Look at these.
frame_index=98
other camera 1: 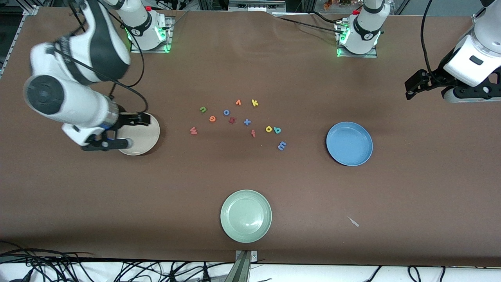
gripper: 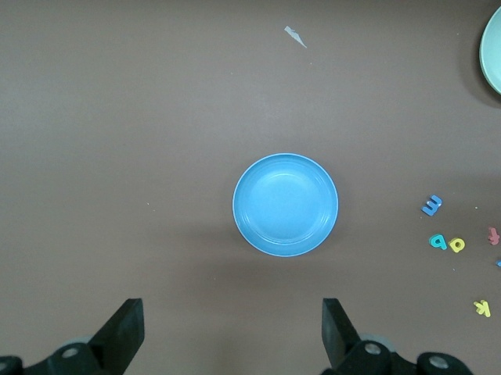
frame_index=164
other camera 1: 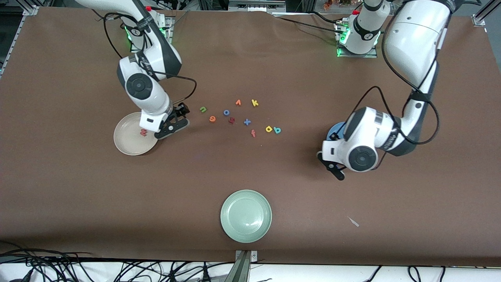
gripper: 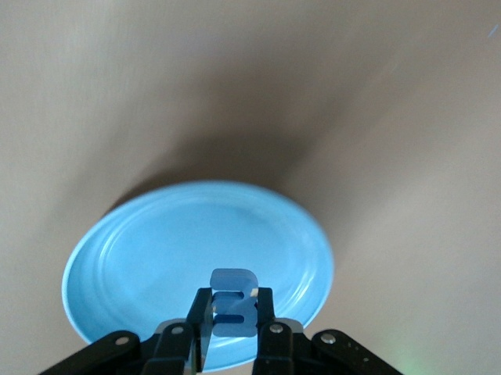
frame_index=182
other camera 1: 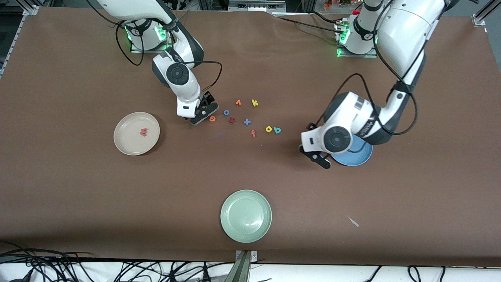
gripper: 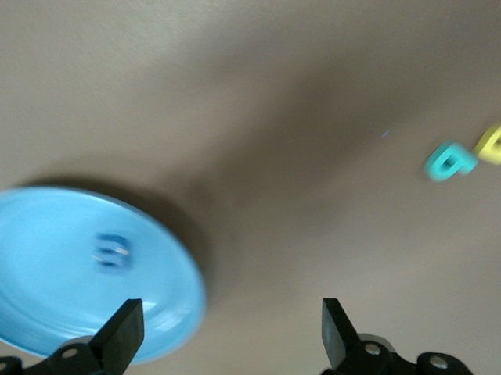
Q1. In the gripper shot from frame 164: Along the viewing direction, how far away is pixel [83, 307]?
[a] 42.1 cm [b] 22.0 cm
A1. b

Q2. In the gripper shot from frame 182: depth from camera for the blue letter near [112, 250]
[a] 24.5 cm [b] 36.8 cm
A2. a

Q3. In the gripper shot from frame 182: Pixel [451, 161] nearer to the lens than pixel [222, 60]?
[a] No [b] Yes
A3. a

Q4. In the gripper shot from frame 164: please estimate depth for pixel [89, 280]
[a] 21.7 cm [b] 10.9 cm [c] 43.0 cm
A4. a

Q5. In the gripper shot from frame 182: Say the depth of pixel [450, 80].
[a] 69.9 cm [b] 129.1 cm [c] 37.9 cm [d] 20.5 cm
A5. d

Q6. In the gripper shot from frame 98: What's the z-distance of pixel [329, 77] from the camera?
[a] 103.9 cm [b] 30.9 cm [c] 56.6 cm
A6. c

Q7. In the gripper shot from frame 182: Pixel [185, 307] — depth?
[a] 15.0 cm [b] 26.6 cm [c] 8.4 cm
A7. b

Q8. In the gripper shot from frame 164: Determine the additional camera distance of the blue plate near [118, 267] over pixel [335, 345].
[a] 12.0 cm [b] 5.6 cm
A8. a

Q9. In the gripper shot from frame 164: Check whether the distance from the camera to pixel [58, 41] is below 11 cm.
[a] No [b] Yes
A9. a

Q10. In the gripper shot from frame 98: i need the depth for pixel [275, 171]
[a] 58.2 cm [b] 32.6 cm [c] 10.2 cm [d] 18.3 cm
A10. a

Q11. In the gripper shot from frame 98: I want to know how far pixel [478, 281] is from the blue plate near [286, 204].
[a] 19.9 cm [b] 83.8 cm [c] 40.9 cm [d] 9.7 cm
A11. c

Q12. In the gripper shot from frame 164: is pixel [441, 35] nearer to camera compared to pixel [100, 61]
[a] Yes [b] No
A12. b

